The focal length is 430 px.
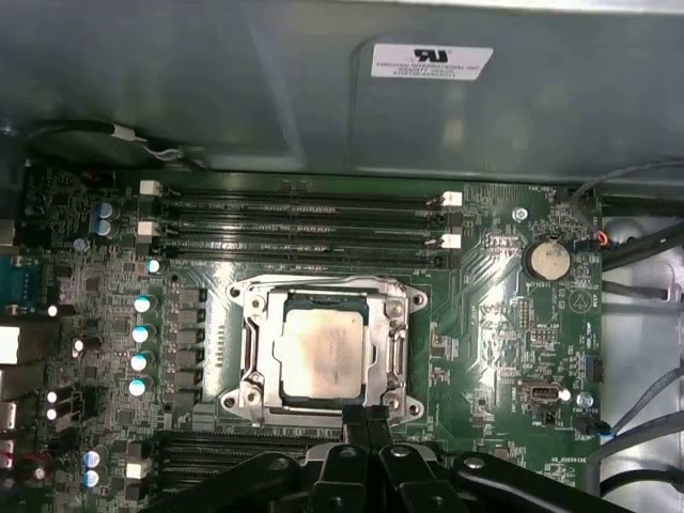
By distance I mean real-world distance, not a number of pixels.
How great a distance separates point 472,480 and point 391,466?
2.0cm

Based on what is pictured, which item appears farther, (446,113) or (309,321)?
(309,321)

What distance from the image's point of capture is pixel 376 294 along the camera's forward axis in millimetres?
213

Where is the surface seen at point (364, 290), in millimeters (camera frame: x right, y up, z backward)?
(13, -15, -216)

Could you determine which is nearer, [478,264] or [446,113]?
[446,113]

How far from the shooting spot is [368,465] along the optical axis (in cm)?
10.7

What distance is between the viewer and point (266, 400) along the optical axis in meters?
0.209

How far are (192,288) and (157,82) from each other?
0.355ft

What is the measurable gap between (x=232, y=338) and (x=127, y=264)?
0.219 ft

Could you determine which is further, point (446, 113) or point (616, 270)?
point (616, 270)

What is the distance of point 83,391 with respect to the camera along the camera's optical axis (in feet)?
0.702

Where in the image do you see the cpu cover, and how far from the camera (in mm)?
(253, 346), 212 mm

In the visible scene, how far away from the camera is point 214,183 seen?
0.723ft

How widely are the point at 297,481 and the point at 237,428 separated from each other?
0.119 metres

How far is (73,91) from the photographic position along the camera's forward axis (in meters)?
0.142

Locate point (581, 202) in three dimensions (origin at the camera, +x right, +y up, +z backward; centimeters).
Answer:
(12.7, 3.1, -22.0)

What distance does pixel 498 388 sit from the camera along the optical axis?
21.6 centimetres

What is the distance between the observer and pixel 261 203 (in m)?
0.219
